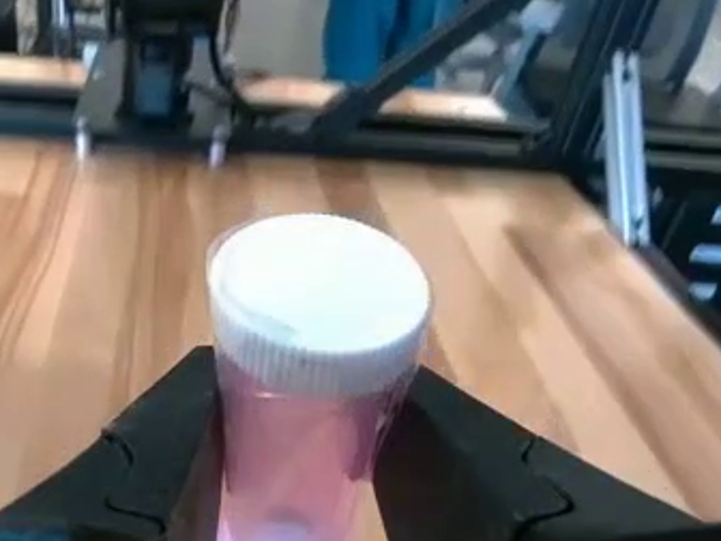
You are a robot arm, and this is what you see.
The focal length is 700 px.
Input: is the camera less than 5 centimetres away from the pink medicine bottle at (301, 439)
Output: No
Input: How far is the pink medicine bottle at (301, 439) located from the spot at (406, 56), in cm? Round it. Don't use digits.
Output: Fifty-one centimetres
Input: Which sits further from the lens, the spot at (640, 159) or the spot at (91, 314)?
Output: The spot at (640, 159)
